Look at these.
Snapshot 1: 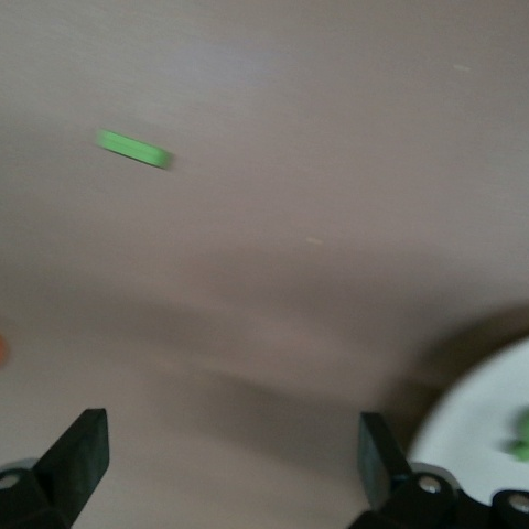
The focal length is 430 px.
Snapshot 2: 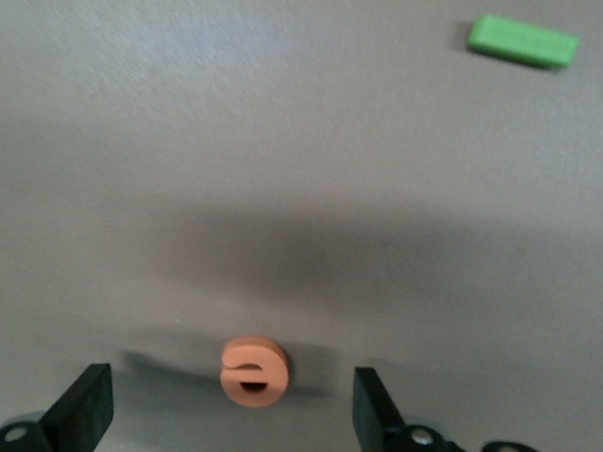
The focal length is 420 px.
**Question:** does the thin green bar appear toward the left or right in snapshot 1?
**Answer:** Left.

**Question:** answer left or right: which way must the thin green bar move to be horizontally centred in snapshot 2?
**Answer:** Left.

